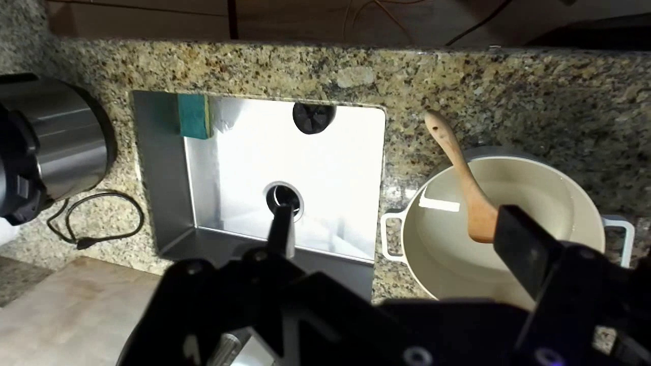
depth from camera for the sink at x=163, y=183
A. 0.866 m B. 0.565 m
A. 0.866 m

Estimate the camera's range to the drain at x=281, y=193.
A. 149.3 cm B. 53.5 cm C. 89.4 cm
C. 89.4 cm

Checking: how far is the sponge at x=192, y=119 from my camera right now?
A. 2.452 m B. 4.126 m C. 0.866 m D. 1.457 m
C. 0.866 m

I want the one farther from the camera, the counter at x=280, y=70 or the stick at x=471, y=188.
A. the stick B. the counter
B. the counter

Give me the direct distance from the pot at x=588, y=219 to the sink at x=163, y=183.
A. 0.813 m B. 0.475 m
A. 0.813 m

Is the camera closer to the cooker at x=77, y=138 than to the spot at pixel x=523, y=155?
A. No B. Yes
A. No

